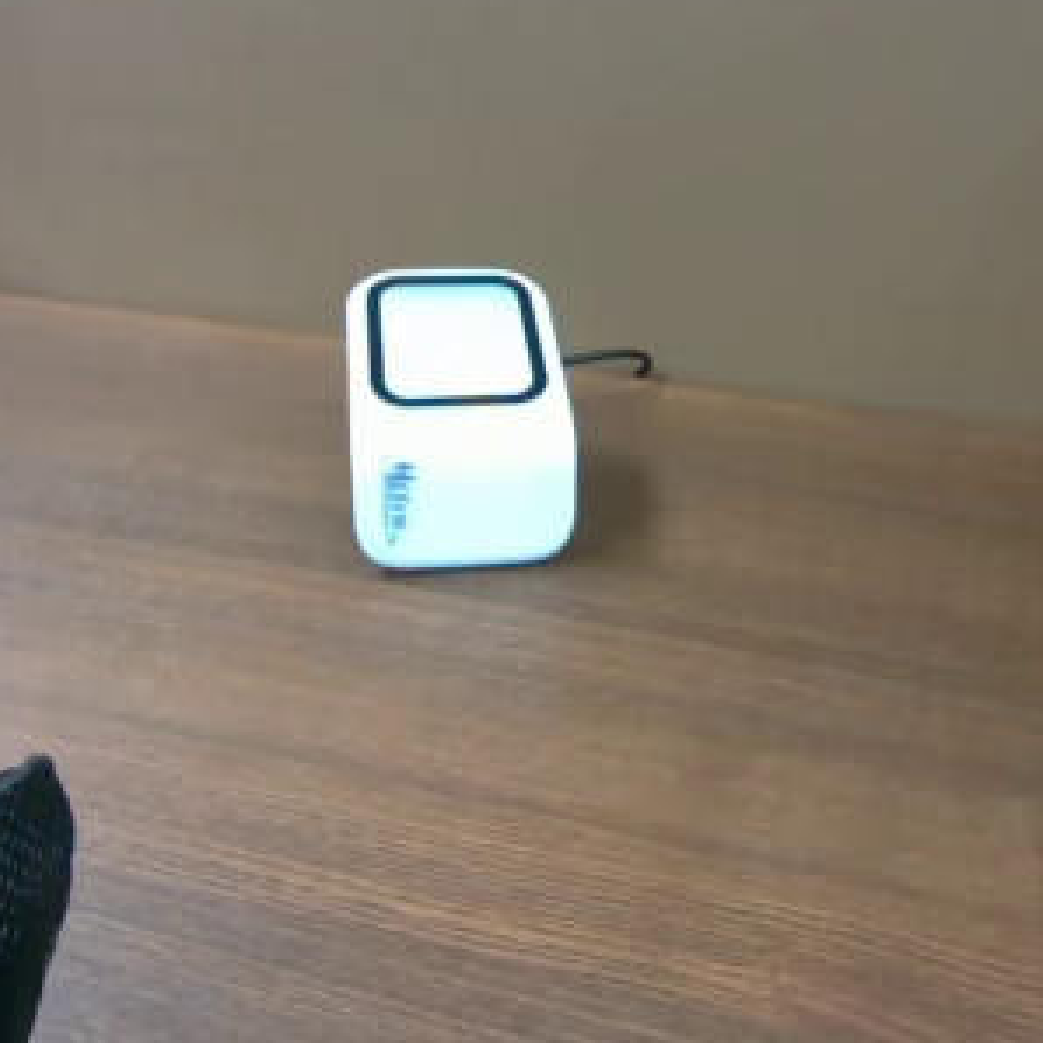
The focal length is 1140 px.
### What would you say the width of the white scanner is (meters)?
The white scanner: about 0.088m.

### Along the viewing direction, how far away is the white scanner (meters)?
About 0.448m.

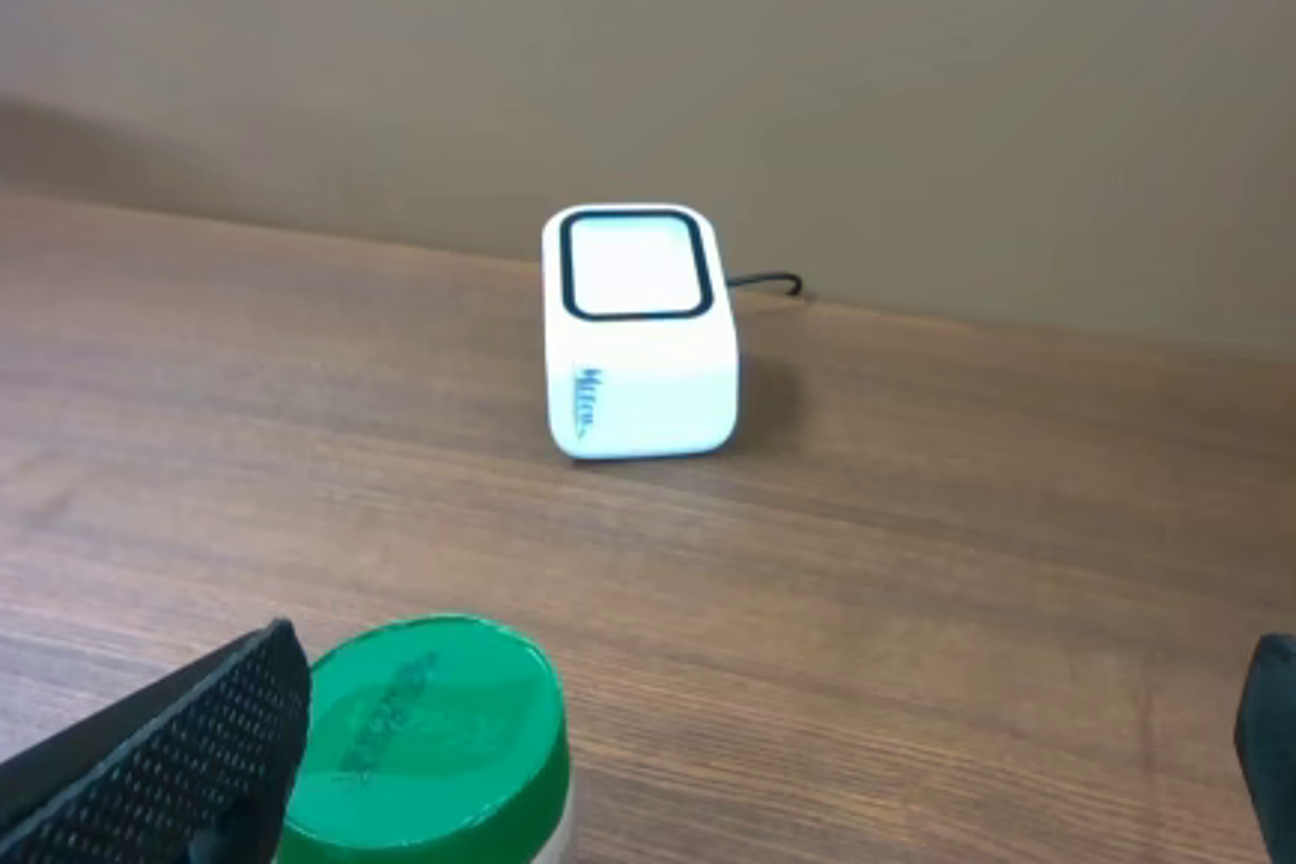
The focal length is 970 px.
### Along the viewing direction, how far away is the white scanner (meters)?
About 0.449m.

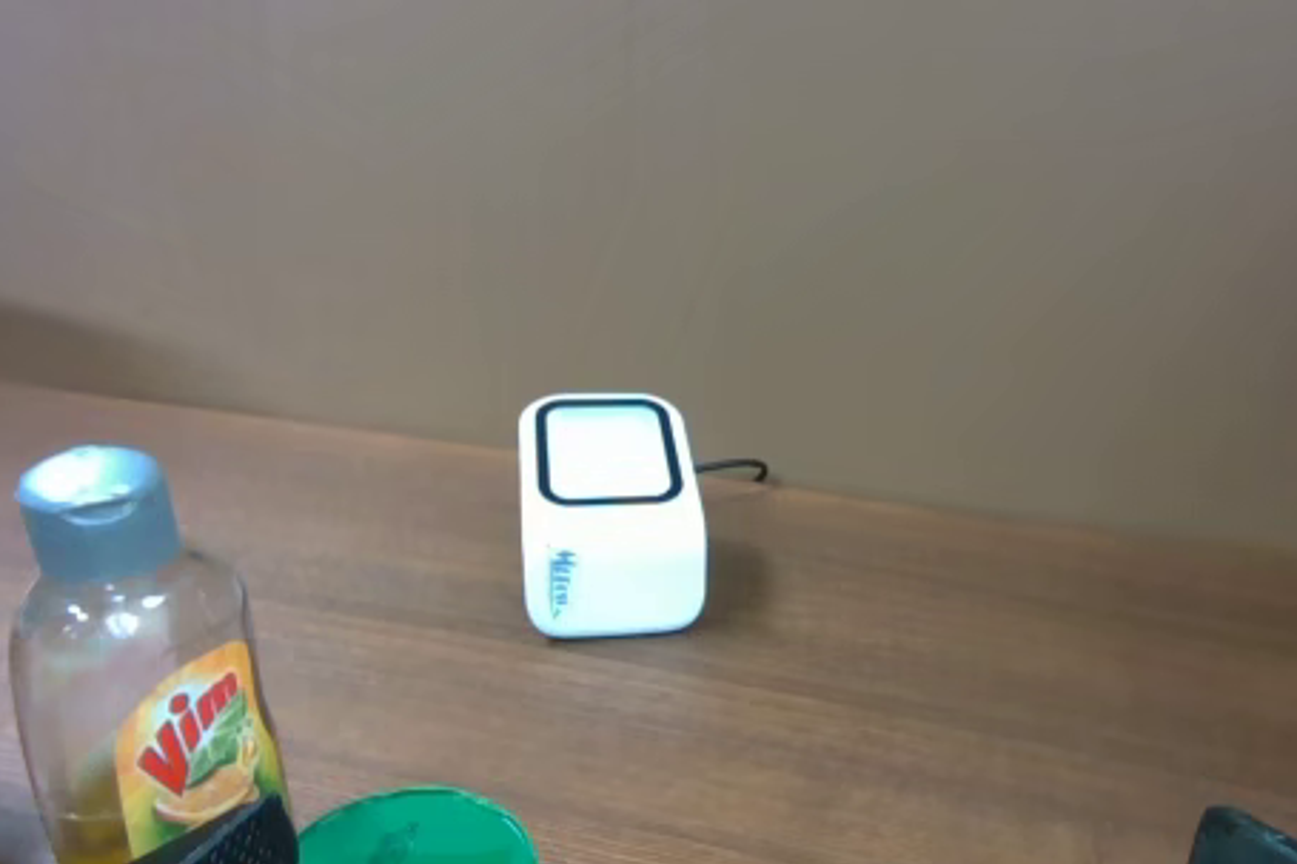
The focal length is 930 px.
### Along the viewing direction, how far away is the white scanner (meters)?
About 0.448m.

